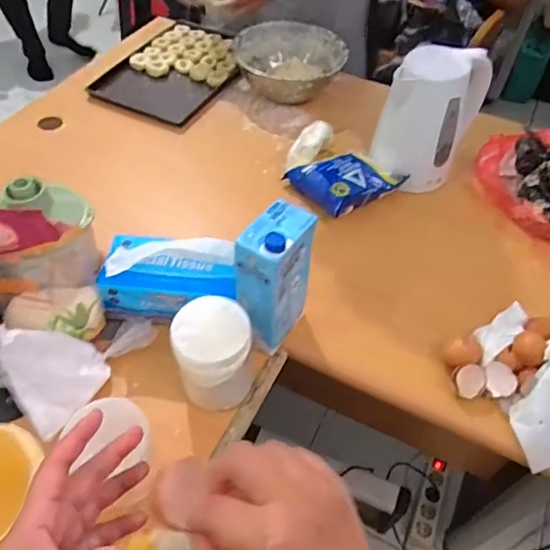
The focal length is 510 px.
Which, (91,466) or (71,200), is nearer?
(91,466)

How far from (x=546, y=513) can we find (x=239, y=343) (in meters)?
1.123

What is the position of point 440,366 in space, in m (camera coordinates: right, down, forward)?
(0.232, 0.129, 0.714)

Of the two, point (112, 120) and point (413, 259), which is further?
point (112, 120)

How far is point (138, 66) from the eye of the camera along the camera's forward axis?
114.8 centimetres

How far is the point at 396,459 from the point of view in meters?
1.338

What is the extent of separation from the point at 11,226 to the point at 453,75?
2.219ft

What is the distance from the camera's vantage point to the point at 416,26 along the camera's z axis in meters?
1.877

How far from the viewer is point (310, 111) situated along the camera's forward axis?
3.698ft

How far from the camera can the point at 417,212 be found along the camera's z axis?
95.7cm

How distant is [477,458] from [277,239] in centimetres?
99.5

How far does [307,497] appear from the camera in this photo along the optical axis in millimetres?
287

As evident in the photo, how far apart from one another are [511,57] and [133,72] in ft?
6.267

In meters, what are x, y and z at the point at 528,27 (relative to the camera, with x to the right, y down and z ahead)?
(1.126, -1.100, 2.262)

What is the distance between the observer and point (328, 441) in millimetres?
1370

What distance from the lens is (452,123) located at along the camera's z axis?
852mm

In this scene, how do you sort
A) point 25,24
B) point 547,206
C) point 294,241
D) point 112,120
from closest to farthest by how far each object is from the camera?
point 294,241 → point 547,206 → point 112,120 → point 25,24

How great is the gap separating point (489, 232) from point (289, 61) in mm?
548

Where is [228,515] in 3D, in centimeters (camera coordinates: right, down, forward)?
(-2.5, 13.2, 28.0)

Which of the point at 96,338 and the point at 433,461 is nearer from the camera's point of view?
the point at 96,338

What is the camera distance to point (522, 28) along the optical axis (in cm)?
222.0

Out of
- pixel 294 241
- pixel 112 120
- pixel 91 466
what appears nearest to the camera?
pixel 91 466

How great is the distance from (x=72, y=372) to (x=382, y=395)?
0.408 m
